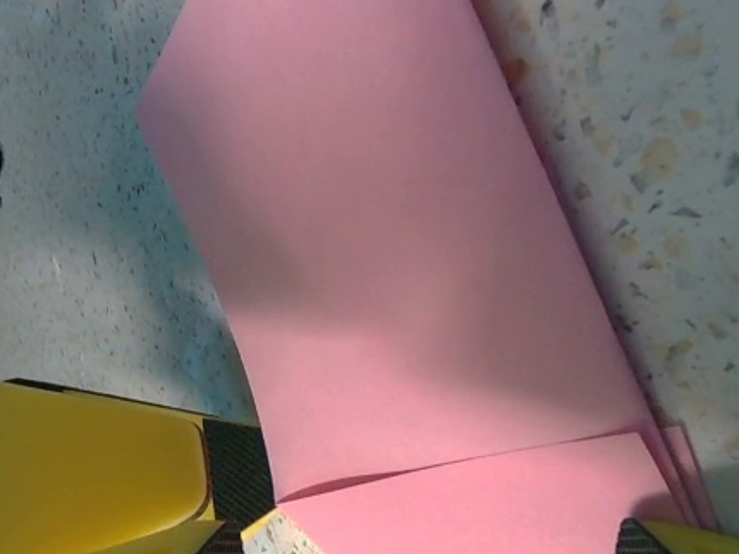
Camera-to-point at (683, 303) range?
7.9 centimetres
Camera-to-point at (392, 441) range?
12.6 centimetres
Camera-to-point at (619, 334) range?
8.7 centimetres
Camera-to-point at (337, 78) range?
12.0 centimetres
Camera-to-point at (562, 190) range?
9.0 centimetres
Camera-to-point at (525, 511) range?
10.5 centimetres
